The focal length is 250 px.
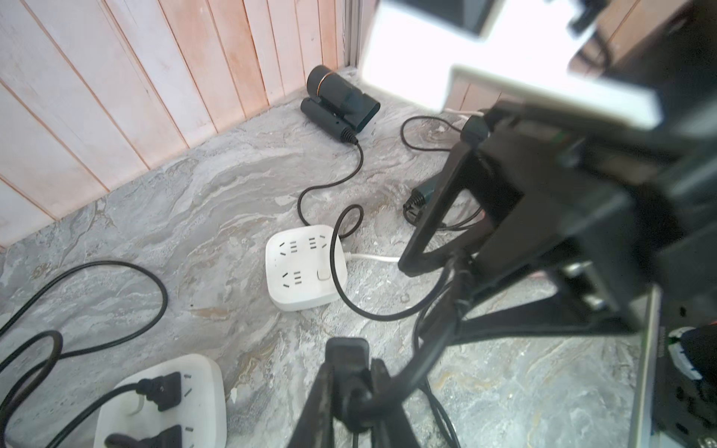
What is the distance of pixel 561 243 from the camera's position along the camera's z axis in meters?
0.082

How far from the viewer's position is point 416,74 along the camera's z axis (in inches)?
2.62

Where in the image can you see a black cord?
[338,279]

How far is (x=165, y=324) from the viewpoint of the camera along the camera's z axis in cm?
29.2

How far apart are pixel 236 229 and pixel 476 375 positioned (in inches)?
13.86

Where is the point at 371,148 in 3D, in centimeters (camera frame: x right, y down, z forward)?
(3.7, -14.2, 47.6)

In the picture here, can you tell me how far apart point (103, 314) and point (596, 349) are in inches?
23.01

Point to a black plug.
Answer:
(346,351)

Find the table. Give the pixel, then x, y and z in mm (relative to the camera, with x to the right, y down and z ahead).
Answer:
(174, 216), at (-263, -17, 373)

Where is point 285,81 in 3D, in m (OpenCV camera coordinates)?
(-0.154, -0.321, 0.586)

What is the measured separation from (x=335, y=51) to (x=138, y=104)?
464mm

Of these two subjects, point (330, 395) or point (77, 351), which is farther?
point (77, 351)

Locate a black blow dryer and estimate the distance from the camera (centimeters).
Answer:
(341, 101), 47.5 centimeters

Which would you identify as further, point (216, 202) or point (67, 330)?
point (216, 202)

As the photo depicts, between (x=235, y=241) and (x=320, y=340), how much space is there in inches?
6.95

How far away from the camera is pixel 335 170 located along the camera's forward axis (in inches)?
17.27

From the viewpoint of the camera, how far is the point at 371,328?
298 millimetres

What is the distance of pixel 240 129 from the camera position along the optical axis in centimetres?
49.1

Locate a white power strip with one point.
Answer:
(295, 286)

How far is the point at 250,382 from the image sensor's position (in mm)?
264

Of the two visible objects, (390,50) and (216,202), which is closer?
(390,50)

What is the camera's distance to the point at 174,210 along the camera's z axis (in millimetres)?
380
